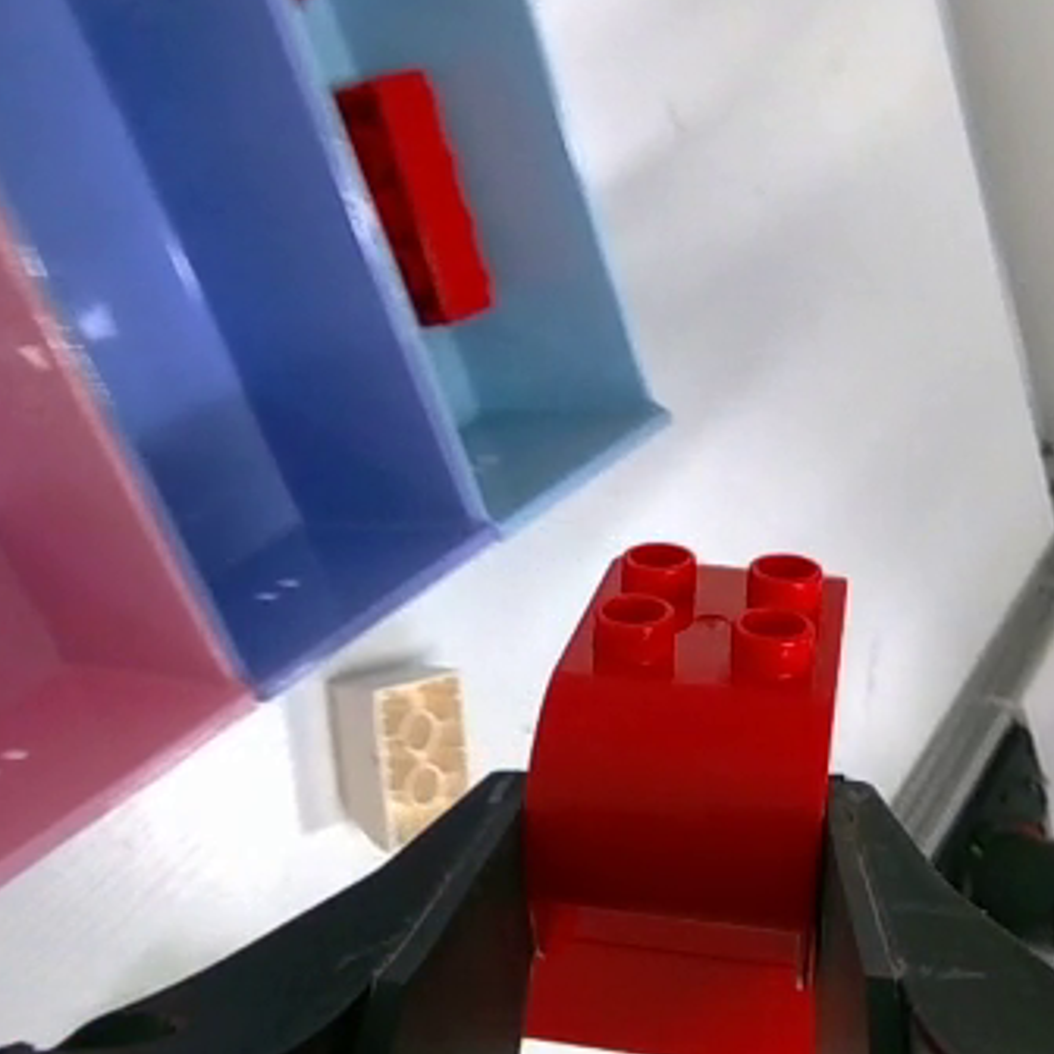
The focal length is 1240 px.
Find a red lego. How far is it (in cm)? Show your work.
Pixel: (679, 776)
Edges: (527, 795), (821, 817)
Size in pixels = sqrt((821 - 527)^2 + (817 - 795)^2) = 295 px
True size: about 3.1 cm
Depth = focal length * true size / size in pixels = 1240 * 3.1 / 295 = 13.0 cm
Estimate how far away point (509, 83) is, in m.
0.314
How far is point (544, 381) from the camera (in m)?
0.364
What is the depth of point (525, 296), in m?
0.350
